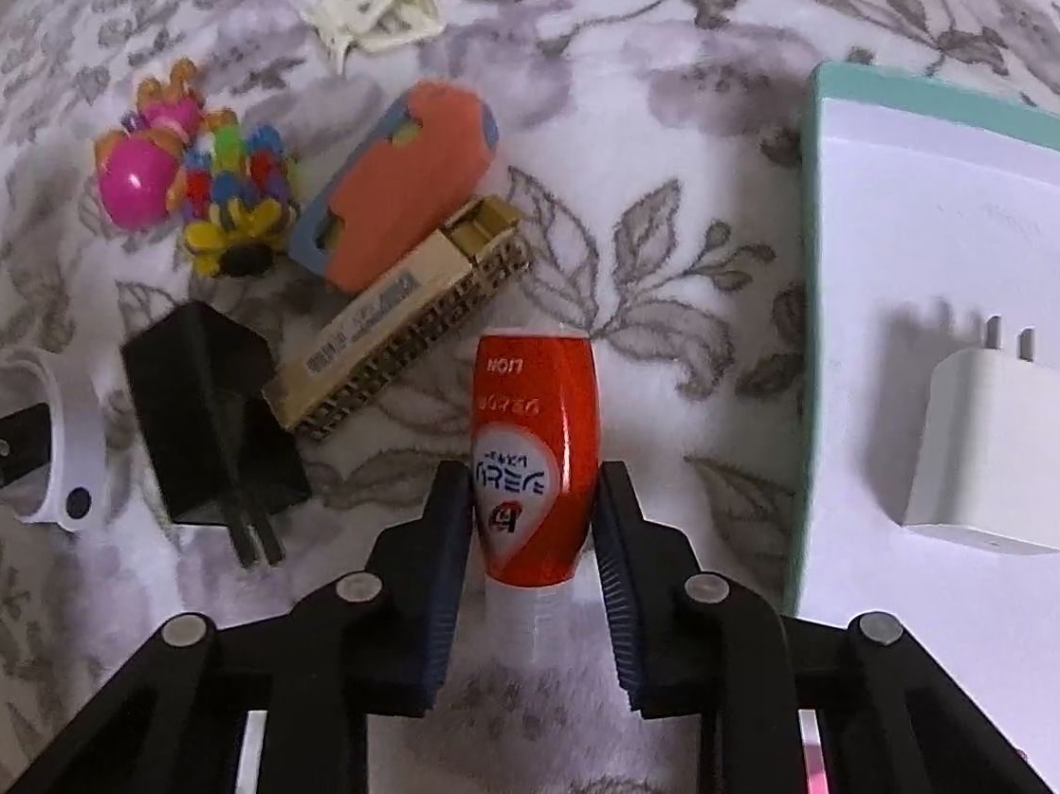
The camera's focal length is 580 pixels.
Input: The orange bottle at (532, 382): how wide?
Output: 0.023 m
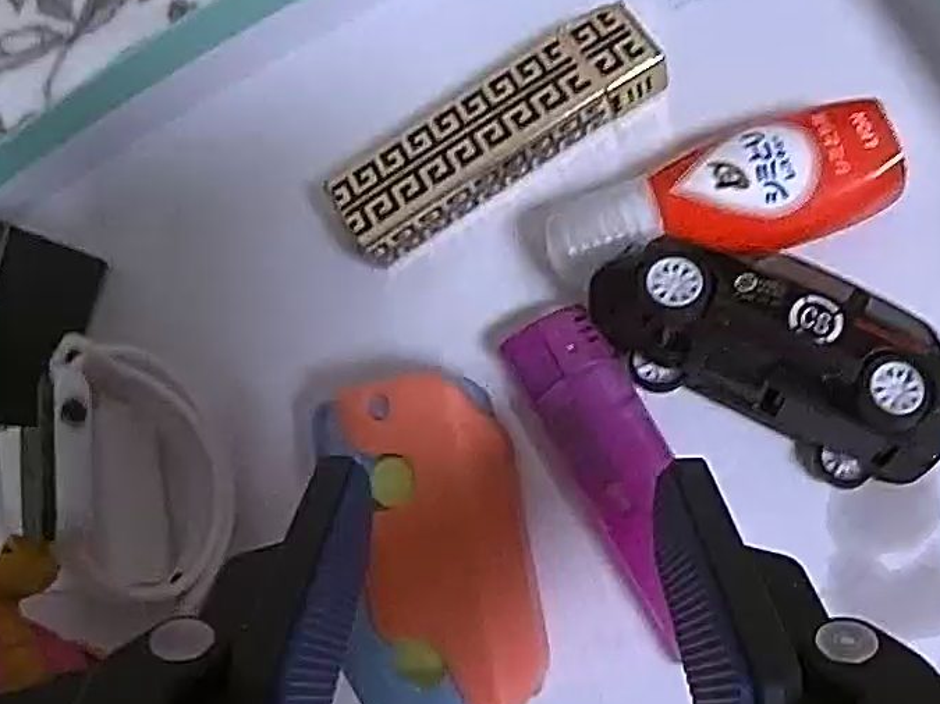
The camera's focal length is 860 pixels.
Input: The gold-and-black patterned lighter at (598, 68): how wide?
Output: 0.024 m
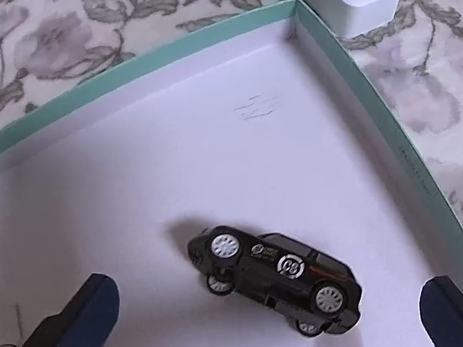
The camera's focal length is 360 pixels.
Input: The black car at (281, 272): how wide?
Output: 0.029 m
